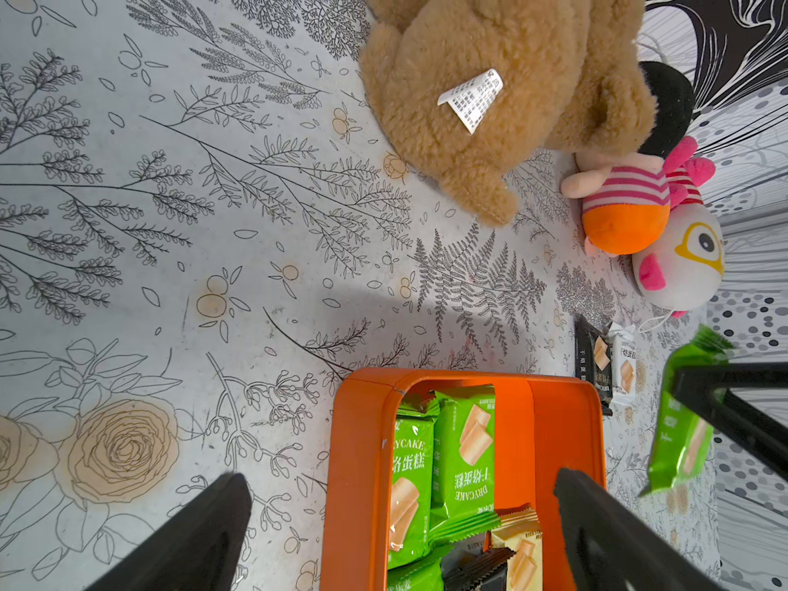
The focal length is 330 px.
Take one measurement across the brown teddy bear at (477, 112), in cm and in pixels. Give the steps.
Actual size: about 19.2 cm
Edge pixels: (374, 112), (654, 112)
Size in the image = 654 - 374 = 280 px
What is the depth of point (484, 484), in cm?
20.6
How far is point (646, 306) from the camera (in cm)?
45.0
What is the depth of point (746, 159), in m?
0.524
